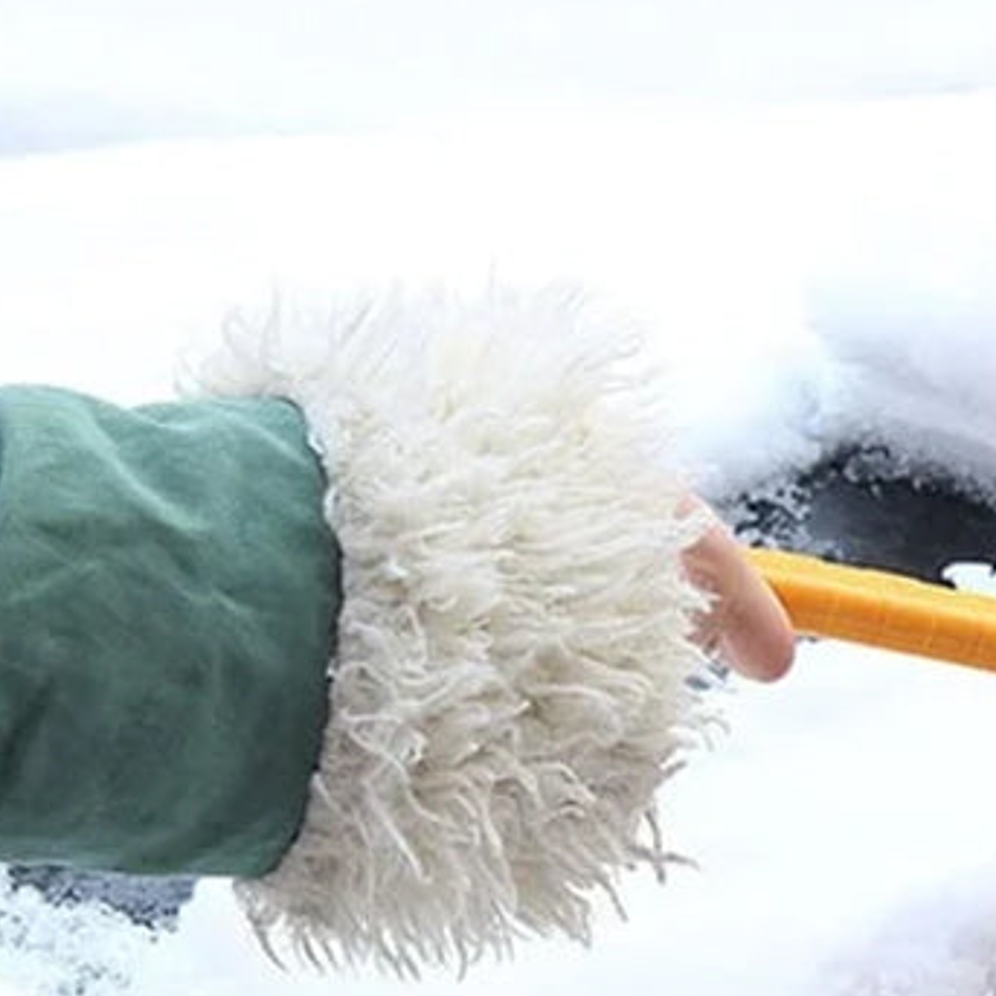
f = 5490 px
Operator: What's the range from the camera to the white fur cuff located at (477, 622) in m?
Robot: Approx. 1.28 m
